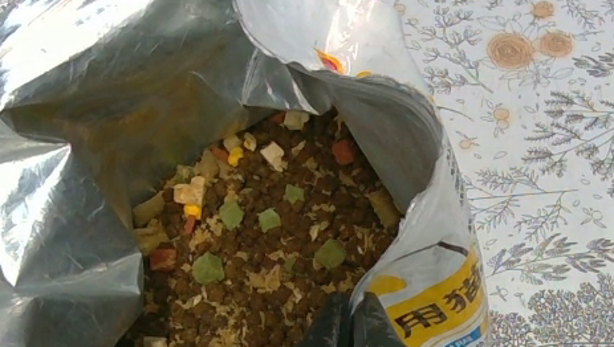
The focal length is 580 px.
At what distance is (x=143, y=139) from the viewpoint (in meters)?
0.288

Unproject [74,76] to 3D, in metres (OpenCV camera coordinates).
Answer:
(-0.079, -0.033, 0.209)

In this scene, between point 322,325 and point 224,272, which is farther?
point 224,272

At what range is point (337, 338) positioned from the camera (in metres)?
0.108

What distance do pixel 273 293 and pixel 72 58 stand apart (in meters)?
0.139

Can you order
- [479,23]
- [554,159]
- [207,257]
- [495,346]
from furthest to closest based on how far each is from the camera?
[479,23], [554,159], [495,346], [207,257]

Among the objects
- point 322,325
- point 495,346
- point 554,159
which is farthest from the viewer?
point 554,159

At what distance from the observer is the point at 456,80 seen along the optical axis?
1.623 feet

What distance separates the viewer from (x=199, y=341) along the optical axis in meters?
0.285

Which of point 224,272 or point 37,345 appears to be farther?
point 224,272

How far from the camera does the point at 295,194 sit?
12.57 inches

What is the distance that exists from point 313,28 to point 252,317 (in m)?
0.141

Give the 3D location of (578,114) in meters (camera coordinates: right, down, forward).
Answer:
(0.225, -0.049, 0.465)

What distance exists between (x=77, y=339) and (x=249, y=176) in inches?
5.66

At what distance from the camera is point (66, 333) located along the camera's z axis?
207 mm

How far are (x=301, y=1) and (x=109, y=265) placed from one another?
0.131 metres

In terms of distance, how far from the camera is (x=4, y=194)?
207 millimetres

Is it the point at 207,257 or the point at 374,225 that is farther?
the point at 207,257

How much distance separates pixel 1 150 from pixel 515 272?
0.340 meters

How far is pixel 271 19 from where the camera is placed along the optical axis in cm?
17.8

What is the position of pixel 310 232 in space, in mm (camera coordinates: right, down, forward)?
(2, 31, 298)

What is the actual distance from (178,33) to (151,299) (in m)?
0.146

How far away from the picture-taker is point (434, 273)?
0.137 m
